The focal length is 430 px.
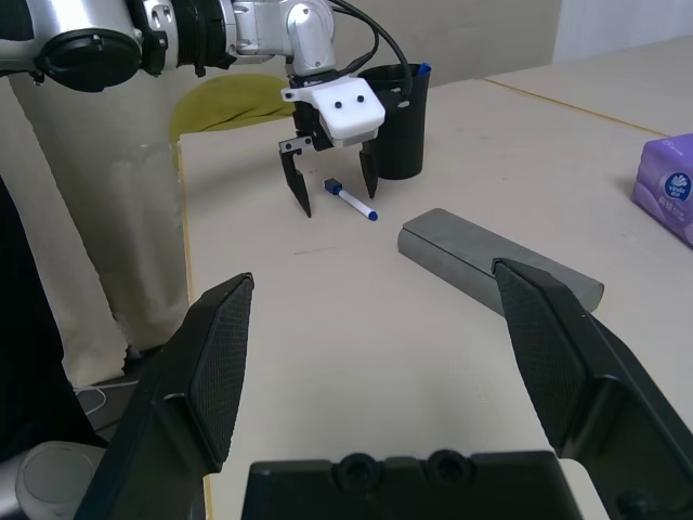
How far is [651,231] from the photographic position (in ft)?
1.25

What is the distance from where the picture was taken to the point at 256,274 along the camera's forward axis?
0.39m

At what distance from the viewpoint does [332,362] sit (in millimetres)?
297

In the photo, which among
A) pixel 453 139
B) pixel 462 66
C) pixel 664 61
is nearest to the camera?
pixel 453 139

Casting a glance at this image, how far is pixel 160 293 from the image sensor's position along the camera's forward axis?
1.27m

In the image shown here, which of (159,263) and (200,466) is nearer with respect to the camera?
(200,466)

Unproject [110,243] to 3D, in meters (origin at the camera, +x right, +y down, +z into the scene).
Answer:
(-0.622, -0.047, 1.146)

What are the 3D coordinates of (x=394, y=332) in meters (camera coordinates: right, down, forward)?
(0.040, 0.053, 0.315)

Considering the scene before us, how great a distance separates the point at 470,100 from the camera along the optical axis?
0.74 metres

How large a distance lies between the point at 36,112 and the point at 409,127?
89.6 centimetres

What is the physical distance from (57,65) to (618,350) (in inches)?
15.53

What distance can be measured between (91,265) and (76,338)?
0.25 m

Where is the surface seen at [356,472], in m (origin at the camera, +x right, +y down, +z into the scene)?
(0.002, 0.031, 0.062)

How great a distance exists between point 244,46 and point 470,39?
3.132 ft

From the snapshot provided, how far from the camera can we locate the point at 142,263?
120.2 centimetres

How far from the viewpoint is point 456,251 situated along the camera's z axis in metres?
0.34

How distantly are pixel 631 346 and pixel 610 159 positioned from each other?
0.31 metres

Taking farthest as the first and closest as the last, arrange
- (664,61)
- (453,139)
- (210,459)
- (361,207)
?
(664,61), (453,139), (361,207), (210,459)

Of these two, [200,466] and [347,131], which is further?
[347,131]

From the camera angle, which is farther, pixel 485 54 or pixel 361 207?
pixel 485 54

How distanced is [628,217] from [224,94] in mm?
885

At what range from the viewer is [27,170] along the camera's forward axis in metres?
0.91

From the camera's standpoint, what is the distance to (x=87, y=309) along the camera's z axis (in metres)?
1.15
